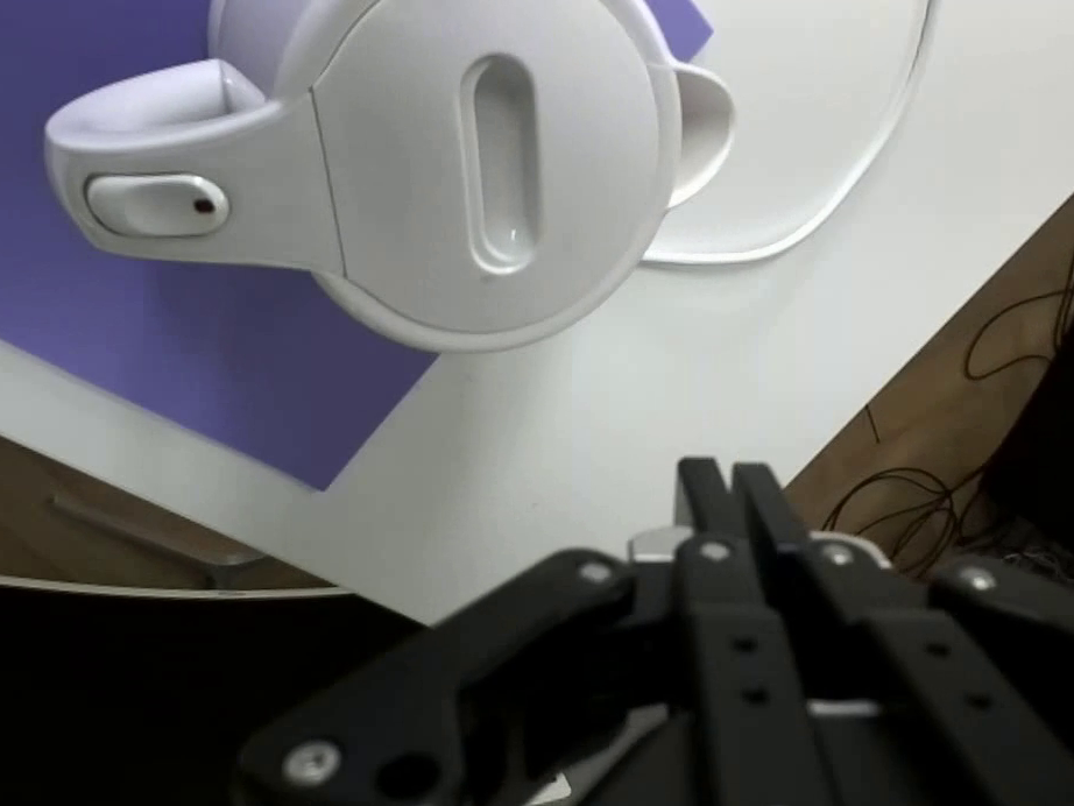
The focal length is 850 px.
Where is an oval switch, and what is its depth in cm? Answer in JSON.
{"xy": [159, 206], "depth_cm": 22.5}
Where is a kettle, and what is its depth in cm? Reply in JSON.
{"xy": [572, 175], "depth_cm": 24.9}
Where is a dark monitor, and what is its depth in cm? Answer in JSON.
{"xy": [96, 712], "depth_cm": 103.0}
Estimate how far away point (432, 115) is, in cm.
22.5
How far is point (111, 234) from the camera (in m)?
0.234
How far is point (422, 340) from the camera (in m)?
0.263
